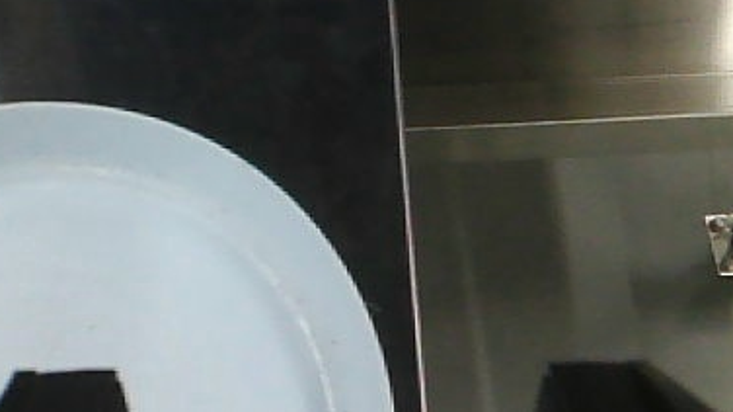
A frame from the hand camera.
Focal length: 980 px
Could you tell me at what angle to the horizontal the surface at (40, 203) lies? 10 deg
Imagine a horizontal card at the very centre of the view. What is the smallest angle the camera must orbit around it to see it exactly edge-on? 63 deg
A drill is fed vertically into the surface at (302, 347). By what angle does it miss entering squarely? 27 deg
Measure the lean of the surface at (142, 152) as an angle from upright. 37 deg
